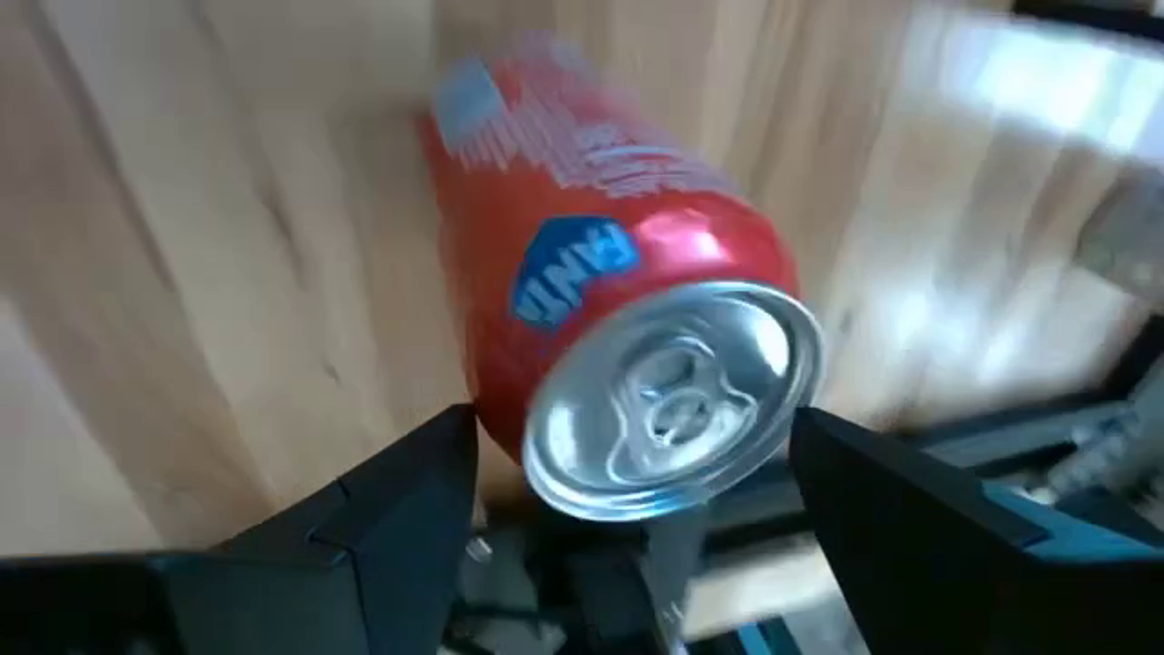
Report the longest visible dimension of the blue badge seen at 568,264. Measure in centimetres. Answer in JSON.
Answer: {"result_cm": 2.0}
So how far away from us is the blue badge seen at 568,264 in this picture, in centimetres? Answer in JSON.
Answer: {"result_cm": 8.9}
